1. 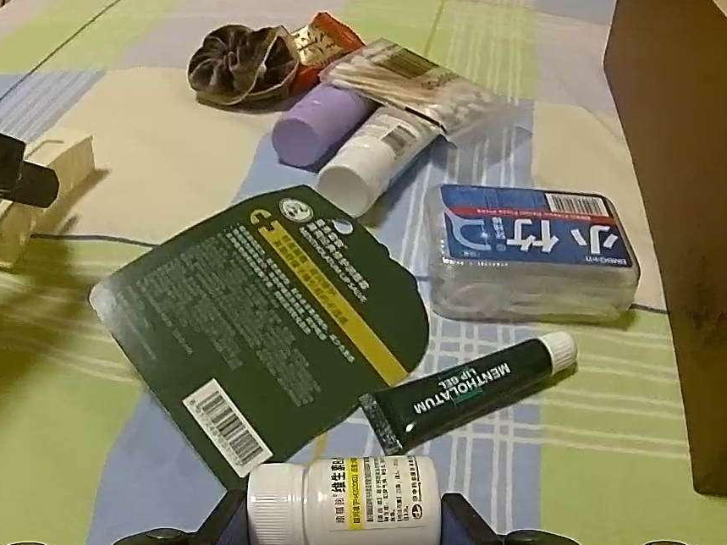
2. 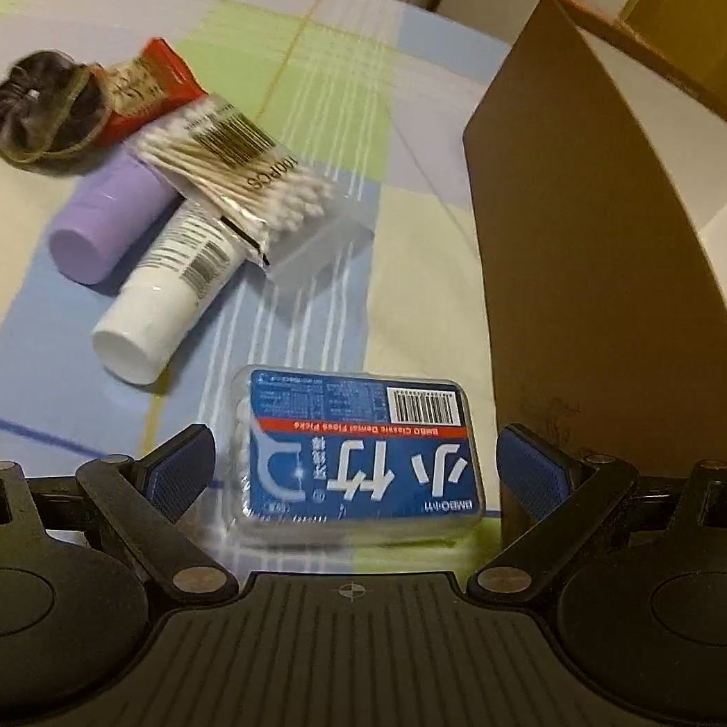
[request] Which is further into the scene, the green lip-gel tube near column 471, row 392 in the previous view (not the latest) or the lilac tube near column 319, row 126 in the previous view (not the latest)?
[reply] lilac tube
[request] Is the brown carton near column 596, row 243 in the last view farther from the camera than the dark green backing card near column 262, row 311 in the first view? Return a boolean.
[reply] False
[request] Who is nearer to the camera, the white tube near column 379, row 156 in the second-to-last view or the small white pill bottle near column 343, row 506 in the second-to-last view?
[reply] small white pill bottle
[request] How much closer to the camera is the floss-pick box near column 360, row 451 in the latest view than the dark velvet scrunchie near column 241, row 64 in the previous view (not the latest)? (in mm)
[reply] 169
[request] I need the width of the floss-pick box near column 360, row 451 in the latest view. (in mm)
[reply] 57
